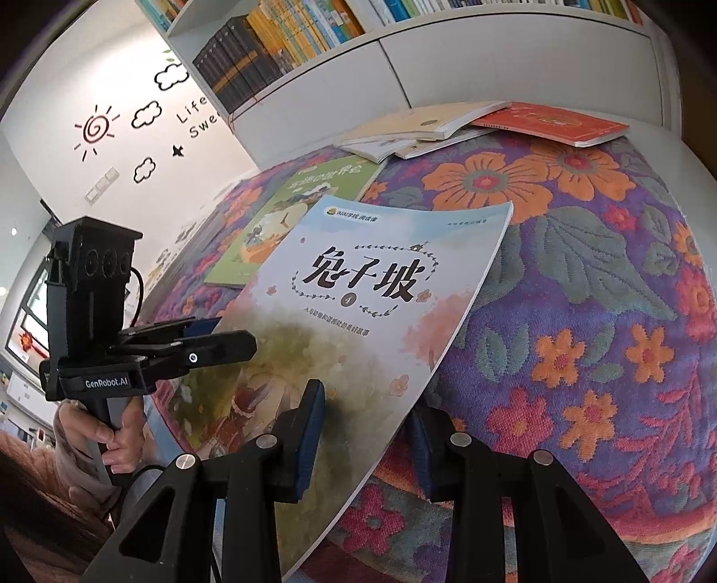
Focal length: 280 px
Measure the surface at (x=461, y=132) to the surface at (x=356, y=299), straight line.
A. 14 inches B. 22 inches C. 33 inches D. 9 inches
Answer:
D
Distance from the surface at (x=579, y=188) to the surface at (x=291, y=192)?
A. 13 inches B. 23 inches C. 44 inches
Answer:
A
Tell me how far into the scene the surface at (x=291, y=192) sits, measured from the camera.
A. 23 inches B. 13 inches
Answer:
B
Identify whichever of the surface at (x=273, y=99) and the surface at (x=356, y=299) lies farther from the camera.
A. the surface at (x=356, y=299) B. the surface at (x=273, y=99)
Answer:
B
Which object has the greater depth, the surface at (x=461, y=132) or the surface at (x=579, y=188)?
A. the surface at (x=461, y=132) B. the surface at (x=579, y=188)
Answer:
A
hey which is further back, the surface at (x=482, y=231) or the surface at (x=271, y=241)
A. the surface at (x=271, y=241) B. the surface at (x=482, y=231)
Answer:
A
